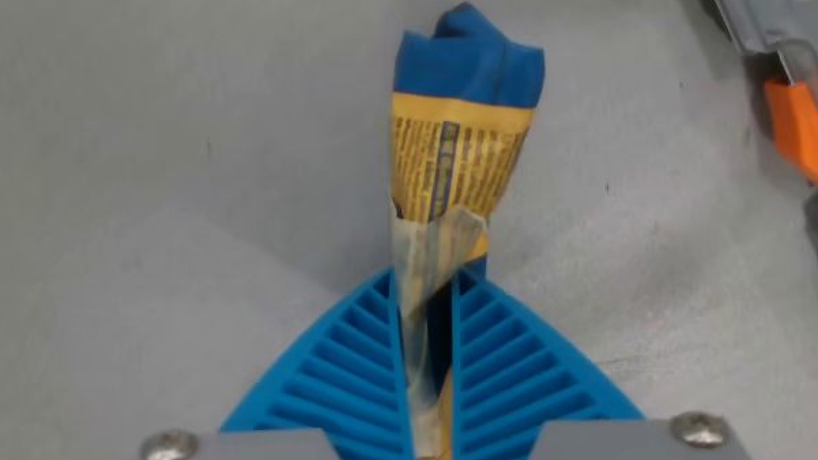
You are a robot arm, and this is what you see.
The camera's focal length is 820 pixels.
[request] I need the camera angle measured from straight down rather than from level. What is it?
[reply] about 19 degrees
